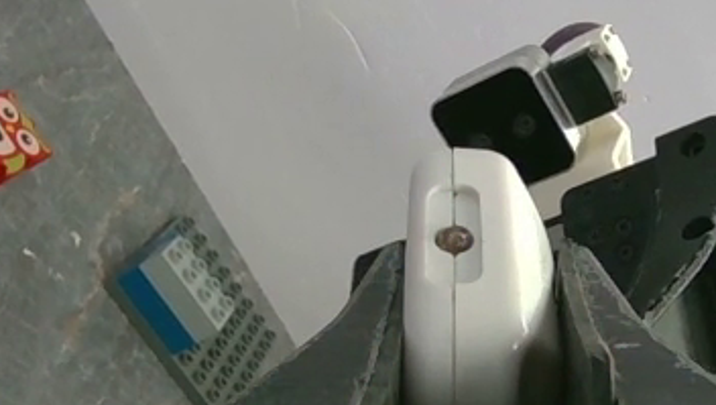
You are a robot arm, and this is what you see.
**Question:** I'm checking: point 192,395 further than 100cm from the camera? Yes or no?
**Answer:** No.

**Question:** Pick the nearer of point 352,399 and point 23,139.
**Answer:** Point 352,399.

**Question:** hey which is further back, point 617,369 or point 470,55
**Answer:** Point 470,55.

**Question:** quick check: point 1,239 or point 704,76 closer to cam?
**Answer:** Point 1,239.

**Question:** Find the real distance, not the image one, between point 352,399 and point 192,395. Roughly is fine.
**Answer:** 56cm.

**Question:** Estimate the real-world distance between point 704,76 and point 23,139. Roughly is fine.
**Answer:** 53cm.

